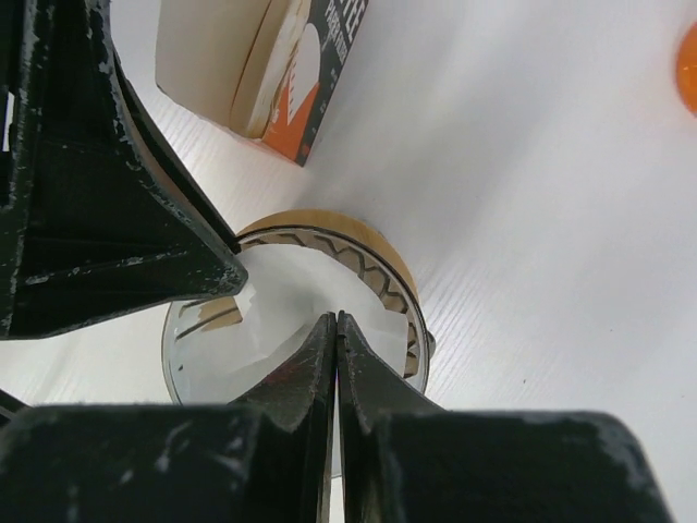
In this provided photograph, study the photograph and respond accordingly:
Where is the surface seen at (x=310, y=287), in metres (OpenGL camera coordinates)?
(-0.015, -0.009, -0.175)

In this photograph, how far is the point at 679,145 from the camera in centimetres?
31.3

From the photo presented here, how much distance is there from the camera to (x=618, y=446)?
0.03 metres

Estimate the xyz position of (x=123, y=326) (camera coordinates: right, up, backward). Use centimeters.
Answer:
(-18.2, -4.9, -34.2)

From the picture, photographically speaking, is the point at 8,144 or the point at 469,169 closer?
the point at 8,144

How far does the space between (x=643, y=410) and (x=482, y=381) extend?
131 mm

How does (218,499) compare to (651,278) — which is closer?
(218,499)

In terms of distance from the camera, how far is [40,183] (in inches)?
3.90

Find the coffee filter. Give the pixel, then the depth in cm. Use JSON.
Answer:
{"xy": [294, 305], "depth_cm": 17.7}

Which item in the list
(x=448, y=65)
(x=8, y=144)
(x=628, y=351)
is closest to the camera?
(x=8, y=144)

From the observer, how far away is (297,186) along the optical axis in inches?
12.79

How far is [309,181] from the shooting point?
324 mm

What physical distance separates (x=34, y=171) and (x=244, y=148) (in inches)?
9.57

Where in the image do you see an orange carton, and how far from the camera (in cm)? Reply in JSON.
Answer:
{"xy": [256, 65], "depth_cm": 29.5}

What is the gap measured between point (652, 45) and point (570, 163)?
10.0cm

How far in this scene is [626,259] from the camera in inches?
12.76

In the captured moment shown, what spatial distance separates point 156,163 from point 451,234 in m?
0.24

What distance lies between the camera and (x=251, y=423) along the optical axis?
33 mm

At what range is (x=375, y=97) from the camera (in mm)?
315
